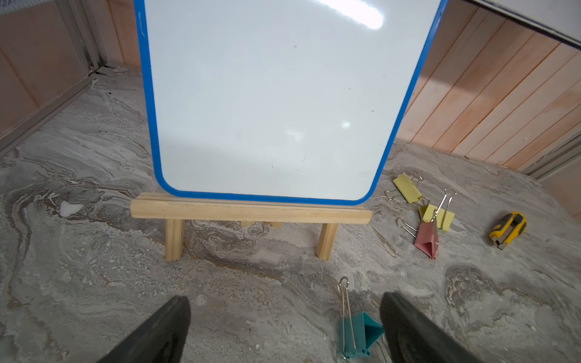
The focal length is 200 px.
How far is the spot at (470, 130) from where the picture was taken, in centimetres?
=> Roughly 51.9 centimetres.
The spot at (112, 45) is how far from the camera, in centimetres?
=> It's about 40.7 centimetres away.
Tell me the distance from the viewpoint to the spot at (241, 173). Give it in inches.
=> 7.0 inches.
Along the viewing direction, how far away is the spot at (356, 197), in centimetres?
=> Looks like 21.2 centimetres.
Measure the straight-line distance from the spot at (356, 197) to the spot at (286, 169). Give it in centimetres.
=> Straight line: 8.3 centimetres.
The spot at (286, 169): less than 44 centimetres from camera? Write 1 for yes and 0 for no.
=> 1
